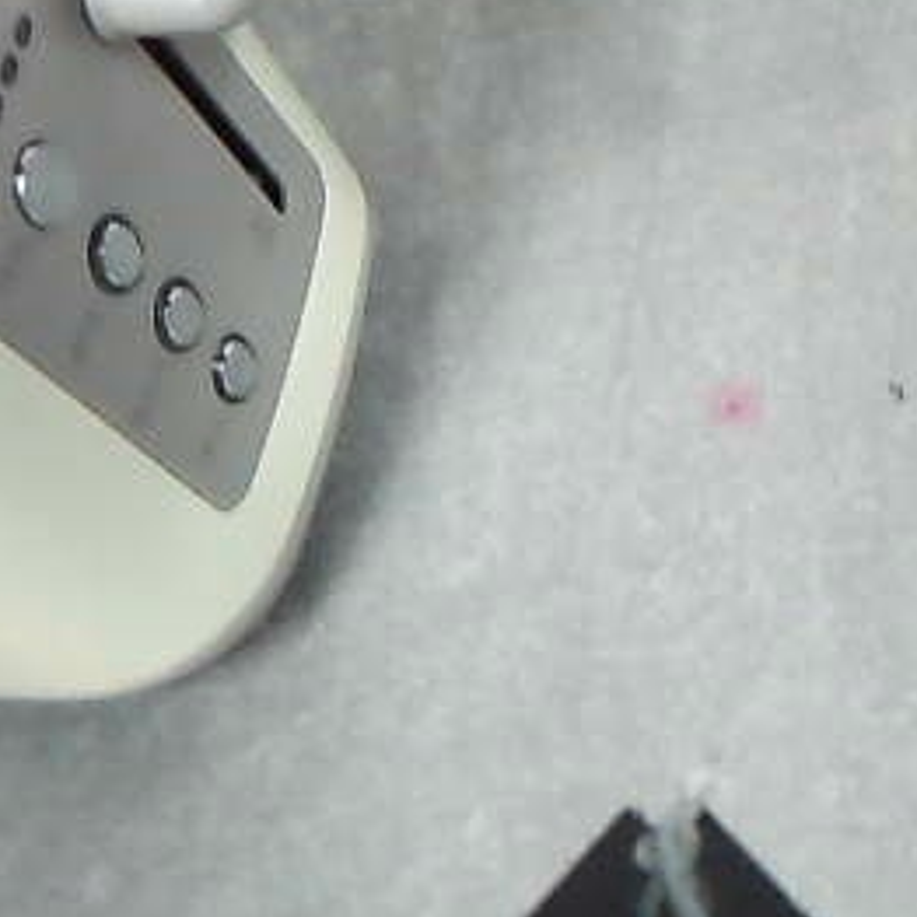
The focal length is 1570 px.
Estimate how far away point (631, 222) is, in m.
0.380
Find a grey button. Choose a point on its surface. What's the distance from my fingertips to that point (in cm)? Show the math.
Where the fingertips would meet: pixel (692, 839), depth ≈ 13.4 cm
Grey button: pixel (47, 187), depth ≈ 25.9 cm
Ahead = object depth − fingertip depth = 25.9 − 13.4 = 12.5 cm
Right of the fingertips ≈ -10.6 cm
Down from the fingertips ≈ -8.3 cm
Distance = √(ahead² + right² + down²) = √(12.5² + (-10.6)² + (-8.3)²) = 18.4 cm
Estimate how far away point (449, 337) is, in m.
0.379
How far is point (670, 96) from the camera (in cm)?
39.1
